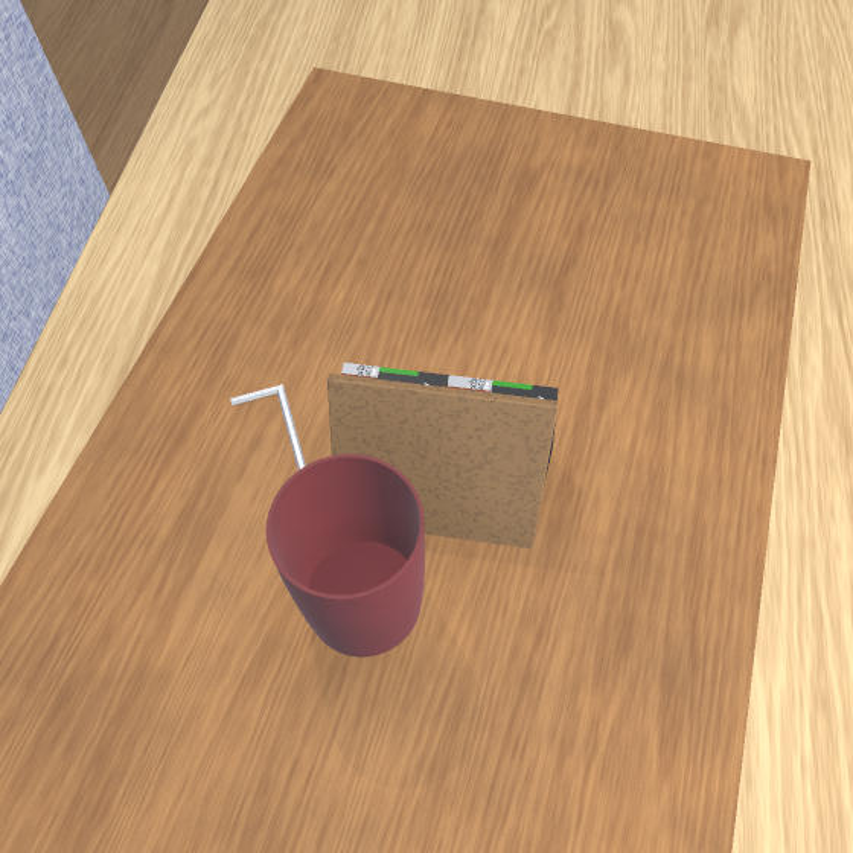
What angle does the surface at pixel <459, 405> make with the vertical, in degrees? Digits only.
19
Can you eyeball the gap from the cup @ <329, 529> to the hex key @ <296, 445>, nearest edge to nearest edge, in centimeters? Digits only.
2.4
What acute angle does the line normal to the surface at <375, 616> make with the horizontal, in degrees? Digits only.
1
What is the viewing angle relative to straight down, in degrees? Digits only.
31
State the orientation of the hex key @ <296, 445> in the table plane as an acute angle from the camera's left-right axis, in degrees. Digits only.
72
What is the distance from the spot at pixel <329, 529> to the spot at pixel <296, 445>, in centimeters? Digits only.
6.5
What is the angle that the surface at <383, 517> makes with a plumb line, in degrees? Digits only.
2
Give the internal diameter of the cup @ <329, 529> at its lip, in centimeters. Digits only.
5.4
